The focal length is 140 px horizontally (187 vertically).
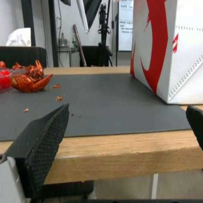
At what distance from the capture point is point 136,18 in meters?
0.356

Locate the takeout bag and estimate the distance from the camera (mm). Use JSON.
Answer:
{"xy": [196, 50], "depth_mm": 201}

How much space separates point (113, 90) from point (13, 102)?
19.1cm

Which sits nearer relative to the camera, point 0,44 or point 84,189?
point 0,44

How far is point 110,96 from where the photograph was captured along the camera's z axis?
0.274 m

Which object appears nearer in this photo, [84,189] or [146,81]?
[146,81]

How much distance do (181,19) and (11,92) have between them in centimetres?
34.3

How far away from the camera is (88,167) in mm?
127

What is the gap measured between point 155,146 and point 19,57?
70.8cm

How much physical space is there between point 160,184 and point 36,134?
1288 mm

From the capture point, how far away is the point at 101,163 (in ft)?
0.416

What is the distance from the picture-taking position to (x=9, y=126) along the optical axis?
188mm

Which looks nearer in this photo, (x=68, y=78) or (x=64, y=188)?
(x=68, y=78)

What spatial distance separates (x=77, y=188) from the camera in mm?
1121

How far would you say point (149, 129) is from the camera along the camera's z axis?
0.156 m

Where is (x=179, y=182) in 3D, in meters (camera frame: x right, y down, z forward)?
(0.673, 0.525, 1.154)

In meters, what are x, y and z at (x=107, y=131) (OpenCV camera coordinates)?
(0.007, 0.025, 0.158)

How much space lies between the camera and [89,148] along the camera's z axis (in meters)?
0.134
